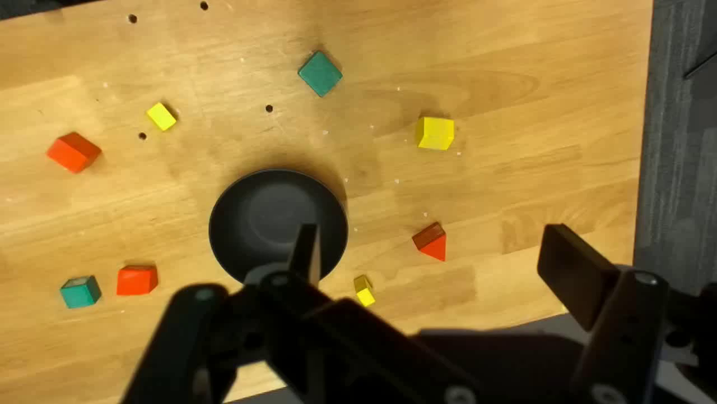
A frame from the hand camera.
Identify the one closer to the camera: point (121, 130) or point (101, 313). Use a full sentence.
When point (121, 130) and point (101, 313) are compared by distance to the camera, the closer is point (121, 130).
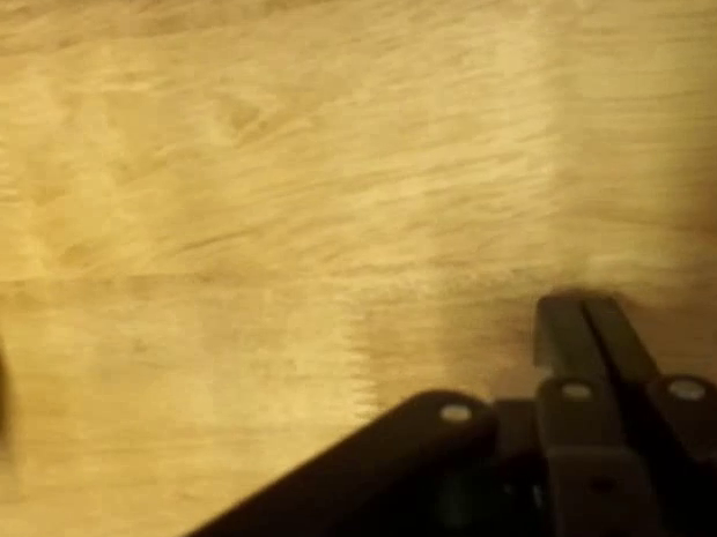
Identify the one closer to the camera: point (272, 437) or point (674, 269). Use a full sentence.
When point (272, 437) and point (674, 269) are compared by distance to the camera, the closer is point (674, 269).
